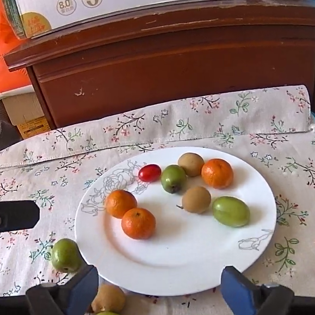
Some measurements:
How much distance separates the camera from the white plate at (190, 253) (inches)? ~9.7in
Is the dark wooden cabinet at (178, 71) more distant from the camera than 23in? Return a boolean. False
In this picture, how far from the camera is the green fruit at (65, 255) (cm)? ~24.5cm
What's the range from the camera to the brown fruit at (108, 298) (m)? ~0.201m
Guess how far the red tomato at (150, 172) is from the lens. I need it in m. ~0.327m
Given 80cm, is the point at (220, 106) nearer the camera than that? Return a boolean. True
